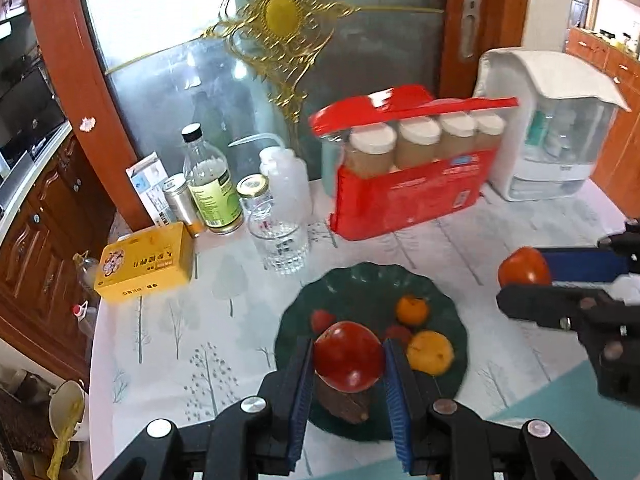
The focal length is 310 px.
Question: How wide is the larger tomato @ (349, 358), for grasping purposes?
1) 182 millimetres
2) 26 millimetres
3) 95 millimetres
4) 49 millimetres
Answer: 2

Question: Which is at a greater distance from the camera, the larger tomato @ (349, 358) or the dark green leaf-shaped plate @ (363, 293)?
1) the dark green leaf-shaped plate
2) the larger tomato
Answer: 1

Question: Range to the small orange @ (411, 309)?
1) 203 millimetres
2) 1436 millimetres
3) 748 millimetres
4) 390 millimetres
Answer: 4

